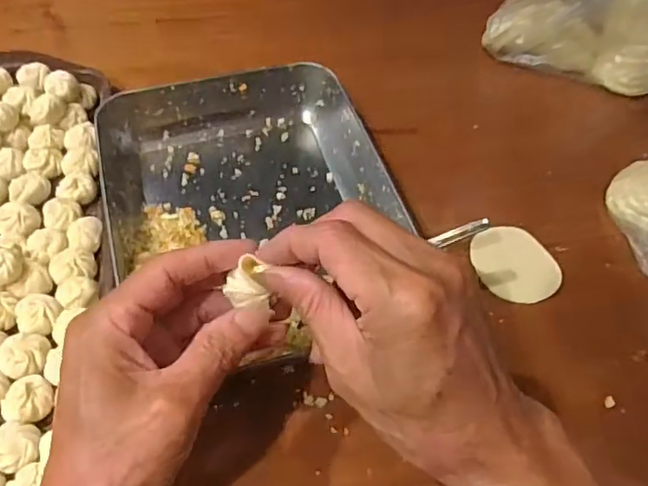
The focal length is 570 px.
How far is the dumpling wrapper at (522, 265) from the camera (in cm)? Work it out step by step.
Edge pixels: (471, 264), (559, 265)
Physical span ≈ 6.4 cm
Apparent span = √((559 − 471)² + (265 − 264)²) = 88 px
Depth = focal length × physical span ÷ apparent span = 570 × 6.4 ÷ 88 = 41.5 cm
